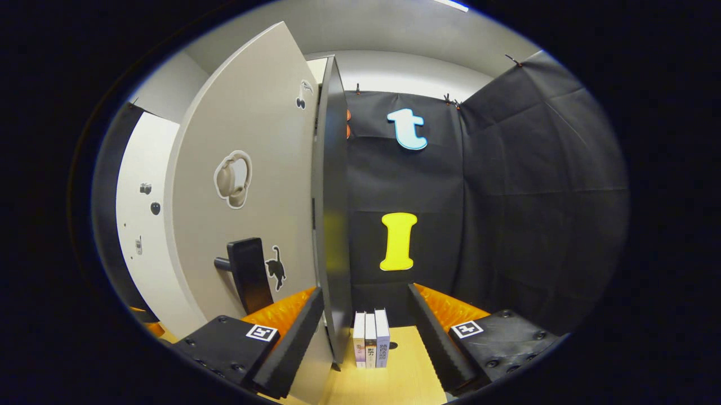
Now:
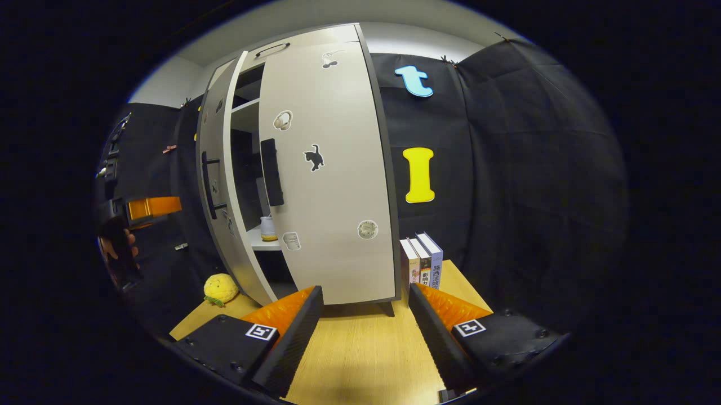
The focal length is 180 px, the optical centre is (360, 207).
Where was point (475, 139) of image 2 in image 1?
[469, 200]
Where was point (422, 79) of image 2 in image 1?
[417, 126]
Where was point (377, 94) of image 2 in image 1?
[320, 173]
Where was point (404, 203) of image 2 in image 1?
[375, 270]
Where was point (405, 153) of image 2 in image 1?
[385, 218]
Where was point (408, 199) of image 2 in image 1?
[382, 266]
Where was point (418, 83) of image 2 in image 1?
[411, 132]
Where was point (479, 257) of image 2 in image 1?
hidden
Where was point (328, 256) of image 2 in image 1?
hidden
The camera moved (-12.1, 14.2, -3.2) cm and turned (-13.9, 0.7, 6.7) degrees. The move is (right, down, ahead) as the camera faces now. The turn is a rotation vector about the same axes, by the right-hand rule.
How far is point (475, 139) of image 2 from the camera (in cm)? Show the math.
Match in image 1: (469, 200)
Lens distortion: too large to triangulate
Estimated depth ≈ 76.9 cm
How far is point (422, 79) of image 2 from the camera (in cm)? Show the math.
Match in image 1: (417, 126)
Lens distortion: too large to triangulate
Estimated depth ≈ 71.2 cm
